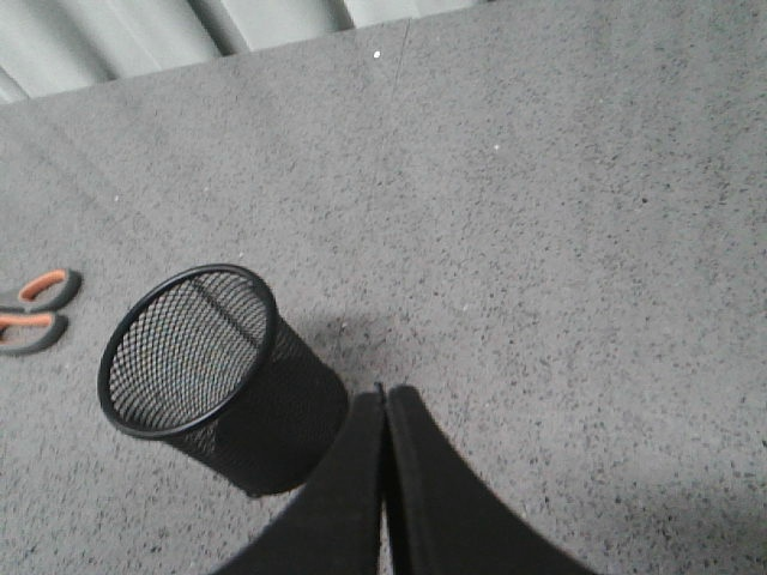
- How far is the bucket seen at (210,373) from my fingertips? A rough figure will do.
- Around 0.24 metres
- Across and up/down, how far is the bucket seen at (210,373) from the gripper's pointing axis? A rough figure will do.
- Left: 0.10 metres, down: 0.10 metres
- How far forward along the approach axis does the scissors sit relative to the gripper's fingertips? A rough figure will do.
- Around 0.33 metres
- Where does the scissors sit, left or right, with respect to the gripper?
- Left
